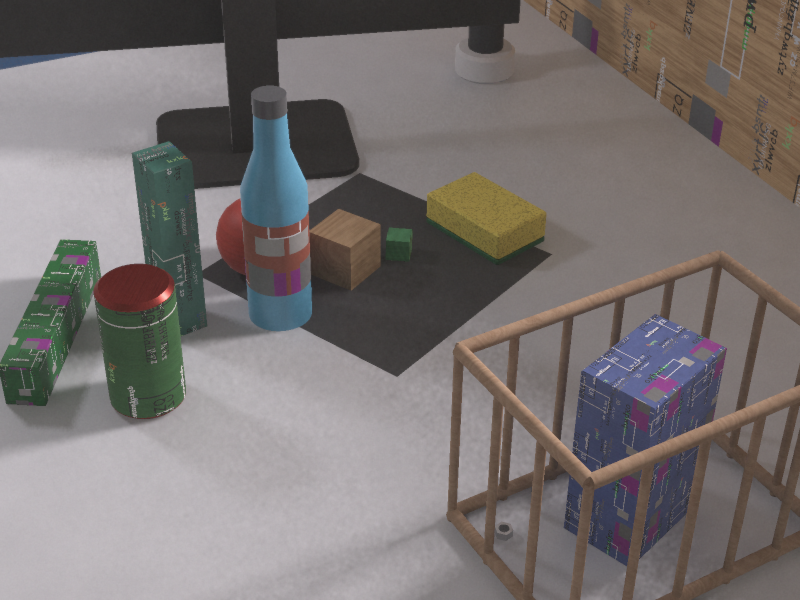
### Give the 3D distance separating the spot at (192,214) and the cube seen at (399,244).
Around 24.0 cm.

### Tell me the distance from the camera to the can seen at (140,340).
Close to 110.7 cm.

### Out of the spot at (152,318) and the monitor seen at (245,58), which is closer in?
The spot at (152,318) is in front.

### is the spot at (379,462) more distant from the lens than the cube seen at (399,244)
No

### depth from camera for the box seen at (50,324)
119.8 cm.

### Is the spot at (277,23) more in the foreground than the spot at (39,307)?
No

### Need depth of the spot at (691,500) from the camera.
About 93.3 cm from the camera.

